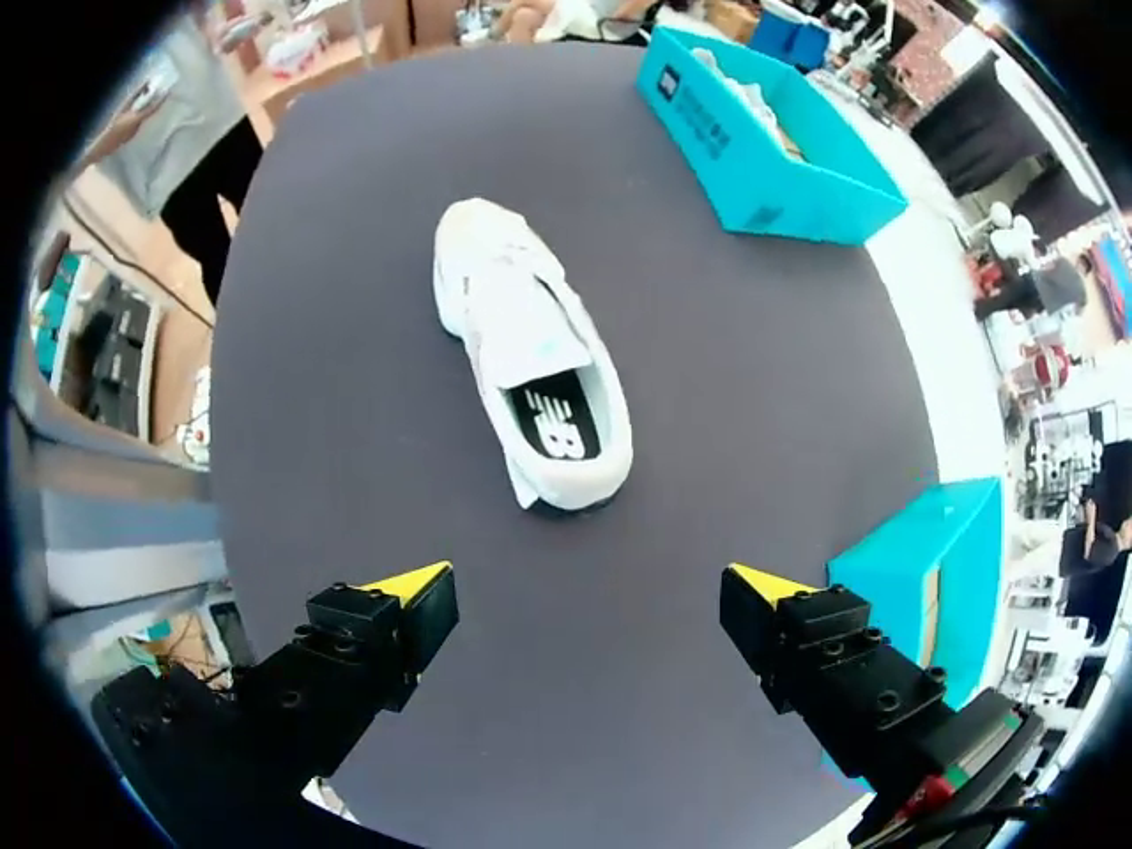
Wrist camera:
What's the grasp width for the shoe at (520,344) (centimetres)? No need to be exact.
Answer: about 9 centimetres
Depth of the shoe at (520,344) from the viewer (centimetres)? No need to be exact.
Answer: about 23 centimetres
